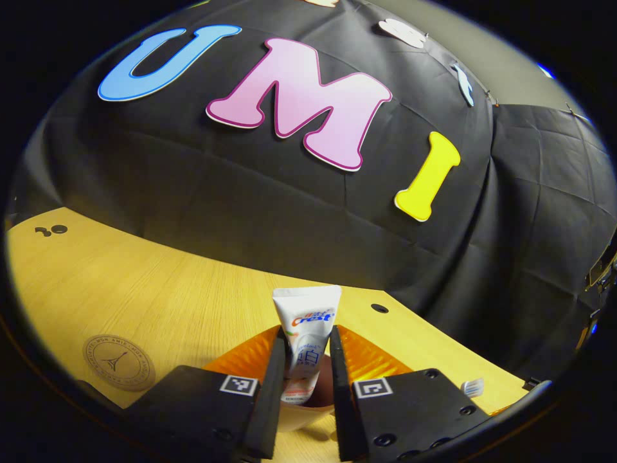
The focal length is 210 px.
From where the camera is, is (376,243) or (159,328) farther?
(376,243)

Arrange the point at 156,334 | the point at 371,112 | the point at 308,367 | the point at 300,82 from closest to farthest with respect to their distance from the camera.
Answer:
the point at 308,367, the point at 156,334, the point at 300,82, the point at 371,112

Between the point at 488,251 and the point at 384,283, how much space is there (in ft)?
1.70

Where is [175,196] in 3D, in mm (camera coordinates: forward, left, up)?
(363, 280, 85)

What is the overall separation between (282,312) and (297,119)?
40.6cm

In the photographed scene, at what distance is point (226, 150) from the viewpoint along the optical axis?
35.4 cm

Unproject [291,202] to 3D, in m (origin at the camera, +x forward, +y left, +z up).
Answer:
(0.443, 0.037, 0.071)

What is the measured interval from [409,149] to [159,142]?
23.69 inches

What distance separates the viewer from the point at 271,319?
1.057ft

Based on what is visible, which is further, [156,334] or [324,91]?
[324,91]

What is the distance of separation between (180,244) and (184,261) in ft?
0.18

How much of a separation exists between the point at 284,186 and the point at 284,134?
0.13m

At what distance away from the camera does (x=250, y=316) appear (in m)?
0.31

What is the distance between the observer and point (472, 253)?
65.7 cm

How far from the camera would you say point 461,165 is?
54.5 cm

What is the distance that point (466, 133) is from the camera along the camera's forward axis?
1.683 ft

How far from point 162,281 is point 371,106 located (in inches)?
24.12

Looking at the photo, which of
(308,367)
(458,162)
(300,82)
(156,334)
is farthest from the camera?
(458,162)

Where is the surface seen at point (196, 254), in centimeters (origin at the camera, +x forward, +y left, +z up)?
(45.0, 27.4, -6.4)

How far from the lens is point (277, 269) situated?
51.1 centimetres

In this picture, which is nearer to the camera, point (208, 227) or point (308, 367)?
point (308, 367)

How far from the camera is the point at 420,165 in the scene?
0.50 metres

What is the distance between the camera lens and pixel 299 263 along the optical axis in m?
0.52
